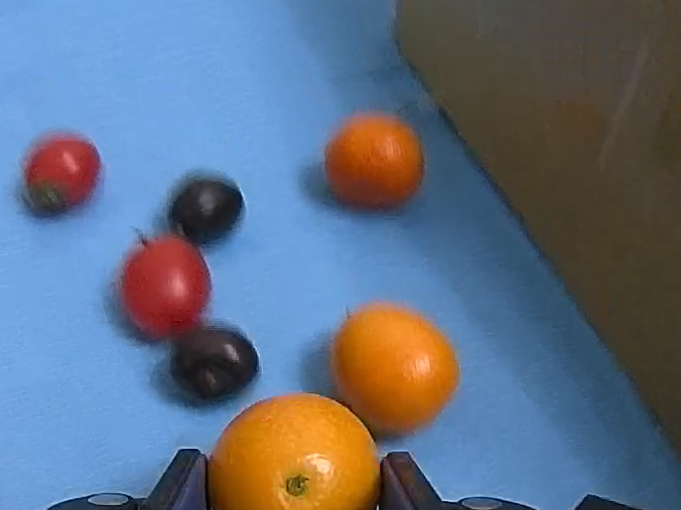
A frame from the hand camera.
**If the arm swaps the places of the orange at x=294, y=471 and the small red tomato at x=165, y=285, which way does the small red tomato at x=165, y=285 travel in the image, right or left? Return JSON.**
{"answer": "right"}

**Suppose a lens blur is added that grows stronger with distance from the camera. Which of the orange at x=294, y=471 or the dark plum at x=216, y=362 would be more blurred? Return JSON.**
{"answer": "the dark plum"}

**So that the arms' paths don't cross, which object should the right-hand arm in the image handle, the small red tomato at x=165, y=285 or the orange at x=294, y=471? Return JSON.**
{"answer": "the orange"}

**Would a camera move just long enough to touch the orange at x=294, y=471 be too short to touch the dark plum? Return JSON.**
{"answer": "yes"}

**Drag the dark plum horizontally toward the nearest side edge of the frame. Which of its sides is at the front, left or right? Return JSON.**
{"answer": "left"}

